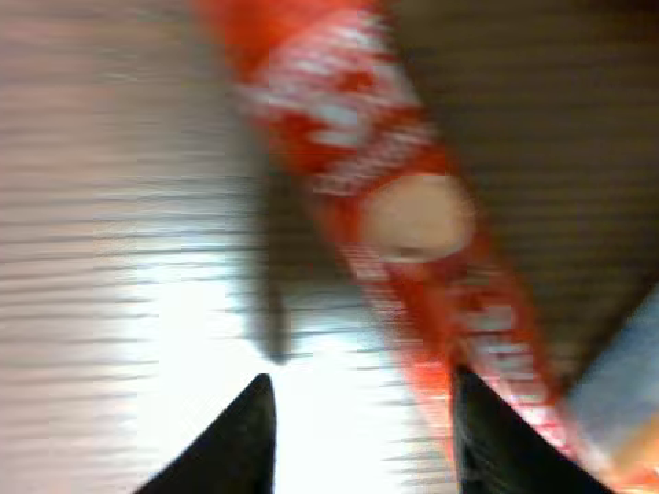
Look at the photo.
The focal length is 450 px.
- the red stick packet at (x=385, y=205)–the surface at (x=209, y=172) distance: 3.9 centimetres.
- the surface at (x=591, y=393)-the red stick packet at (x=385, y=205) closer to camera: The red stick packet at (x=385, y=205).
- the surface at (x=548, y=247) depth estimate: 9.8 centimetres.
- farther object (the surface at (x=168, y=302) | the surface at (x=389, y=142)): The surface at (x=168, y=302).
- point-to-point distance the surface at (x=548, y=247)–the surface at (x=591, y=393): 3.7 centimetres.
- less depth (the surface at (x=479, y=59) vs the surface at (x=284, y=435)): The surface at (x=479, y=59).
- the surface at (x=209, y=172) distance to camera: 9.6 centimetres.
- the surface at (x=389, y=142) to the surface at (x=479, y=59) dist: 2.8 centimetres.
